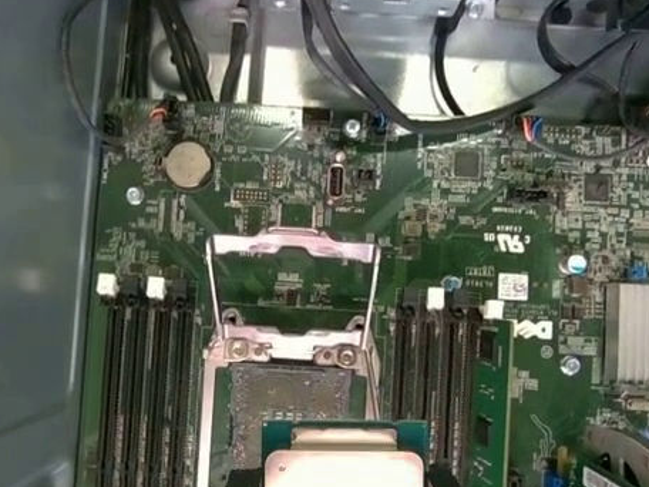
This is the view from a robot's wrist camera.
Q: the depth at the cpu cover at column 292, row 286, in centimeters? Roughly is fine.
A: Roughly 25 centimeters from the viewpoint.
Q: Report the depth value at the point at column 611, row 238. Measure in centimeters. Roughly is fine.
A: Roughly 25 centimeters.
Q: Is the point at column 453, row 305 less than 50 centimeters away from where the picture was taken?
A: Yes.
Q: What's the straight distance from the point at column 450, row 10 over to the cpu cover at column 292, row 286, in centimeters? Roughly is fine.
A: Close to 13 centimeters.
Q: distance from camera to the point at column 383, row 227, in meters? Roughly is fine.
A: Close to 0.25 meters.
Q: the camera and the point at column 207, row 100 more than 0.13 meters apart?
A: Yes.
